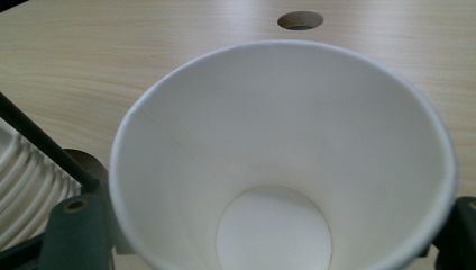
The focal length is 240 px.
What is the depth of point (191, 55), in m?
0.25
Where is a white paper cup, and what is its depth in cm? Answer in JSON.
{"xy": [281, 169], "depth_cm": 11.4}
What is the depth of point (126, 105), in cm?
20.3
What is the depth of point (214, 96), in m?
0.09
